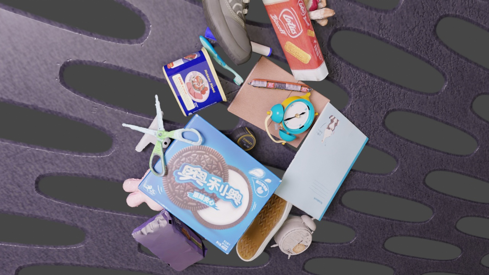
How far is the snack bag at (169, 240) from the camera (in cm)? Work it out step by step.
Opposite edges: (146, 221), (198, 261)
Physical size across the line of sight ~ 15.7 cm
Size in the image = sqrt((198 - 146)**2 + (261 - 221)**2) = 66 px
Focal length ~ 350 px
Distance from the camera = focal length * physical size / size in the image = 350 * 15.7 / 66 = 83.3 cm
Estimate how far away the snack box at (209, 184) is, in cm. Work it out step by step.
Opposite edges: (165, 150), (255, 218)
Physical size across the line of sight ~ 24.1 cm
Size in the image = sqrt((255 - 165)**2 + (218 - 150)**2) = 113 px
Distance from the camera = focal length * physical size / size in the image = 350 * 24.1 / 113 = 74.6 cm
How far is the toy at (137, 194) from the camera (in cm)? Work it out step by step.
Opposite edges: (147, 170), (161, 210)
Physical size across the line of sight ~ 9.6 cm
Size in the image = sqrt((161 - 147)**2 + (210 - 170)**2) = 42 px
Distance from the camera = focal length * physical size / size in the image = 350 * 9.6 / 42 = 80.0 cm
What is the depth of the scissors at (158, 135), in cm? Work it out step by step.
Opposite edges: (155, 94), (198, 145)
Physical size across the line of sight ~ 13.5 cm
Size in the image = sqrt((198 - 155)**2 + (145 - 94)**2) = 67 px
Distance from the camera = focal length * physical size / size in the image = 350 * 13.5 / 67 = 70.5 cm
